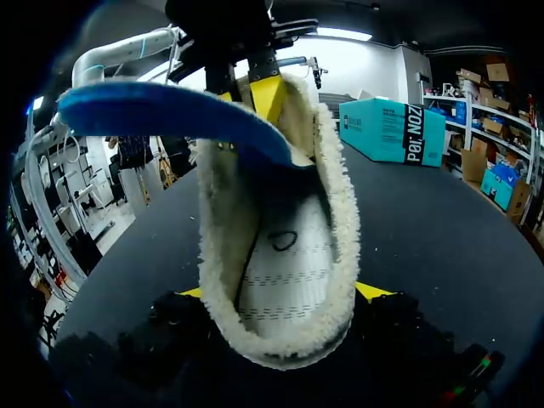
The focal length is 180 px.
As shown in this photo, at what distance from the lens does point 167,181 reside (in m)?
2.405

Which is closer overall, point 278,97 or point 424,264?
point 278,97

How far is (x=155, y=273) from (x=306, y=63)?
7.049ft

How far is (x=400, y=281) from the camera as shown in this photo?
0.104 meters

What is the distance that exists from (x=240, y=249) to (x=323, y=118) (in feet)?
0.291

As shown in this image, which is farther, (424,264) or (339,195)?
(424,264)

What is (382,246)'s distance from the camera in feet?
0.452

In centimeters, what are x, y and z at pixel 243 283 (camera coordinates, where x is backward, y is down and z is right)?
(-8.2, 3.3, -2.0)

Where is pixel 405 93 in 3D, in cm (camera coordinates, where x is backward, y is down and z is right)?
(-214.1, -231.5, 229.7)

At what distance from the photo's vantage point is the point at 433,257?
0.376 ft

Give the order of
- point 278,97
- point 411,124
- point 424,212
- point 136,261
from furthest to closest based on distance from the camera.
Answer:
point 411,124
point 424,212
point 136,261
point 278,97

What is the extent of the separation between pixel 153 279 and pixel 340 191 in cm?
16.6

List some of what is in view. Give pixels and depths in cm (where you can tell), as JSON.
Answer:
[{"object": "insole", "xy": [170, 110]}, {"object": "shoe", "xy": [340, 212], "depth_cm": 7.8}]

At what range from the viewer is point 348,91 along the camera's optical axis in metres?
2.446

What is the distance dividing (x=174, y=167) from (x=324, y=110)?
2612 mm

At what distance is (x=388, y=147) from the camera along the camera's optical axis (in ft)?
1.074

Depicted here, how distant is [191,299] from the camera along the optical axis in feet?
0.222

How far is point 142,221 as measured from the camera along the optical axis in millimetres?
217
